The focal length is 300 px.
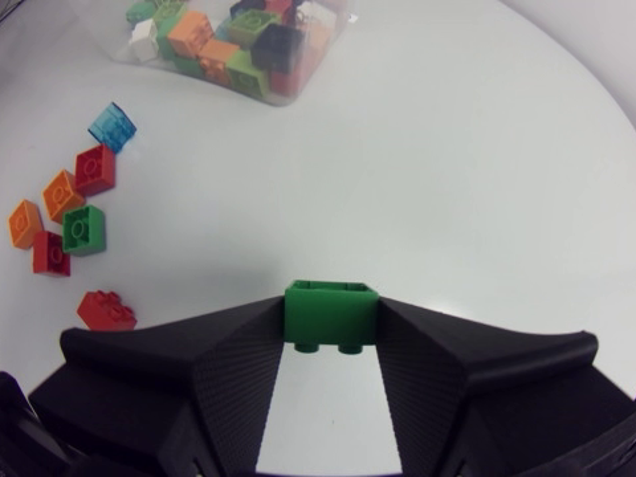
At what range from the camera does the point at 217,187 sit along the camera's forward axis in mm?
208

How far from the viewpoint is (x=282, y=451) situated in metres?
0.172

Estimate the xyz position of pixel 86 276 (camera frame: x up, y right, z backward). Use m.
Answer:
(-0.032, -0.183, -0.185)

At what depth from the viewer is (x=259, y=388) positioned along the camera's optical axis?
0.243 ft

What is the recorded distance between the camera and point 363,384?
0.612 feet

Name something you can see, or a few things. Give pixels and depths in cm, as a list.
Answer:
- green duplo brick (330, 312): 9.5 cm

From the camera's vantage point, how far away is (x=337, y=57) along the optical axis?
0.796 feet

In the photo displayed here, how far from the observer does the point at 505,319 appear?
0.203 m

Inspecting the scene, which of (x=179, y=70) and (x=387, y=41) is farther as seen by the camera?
(x=387, y=41)

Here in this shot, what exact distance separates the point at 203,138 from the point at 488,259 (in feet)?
0.801

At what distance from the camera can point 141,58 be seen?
216 millimetres

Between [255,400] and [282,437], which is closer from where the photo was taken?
[255,400]

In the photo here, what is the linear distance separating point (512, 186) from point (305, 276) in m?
0.198

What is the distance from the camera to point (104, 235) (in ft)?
0.625

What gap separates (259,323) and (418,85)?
10.15 inches

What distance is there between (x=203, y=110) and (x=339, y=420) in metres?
0.258

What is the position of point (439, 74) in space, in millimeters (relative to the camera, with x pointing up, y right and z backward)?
(161, 119, -249)

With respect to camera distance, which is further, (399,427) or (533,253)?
(533,253)
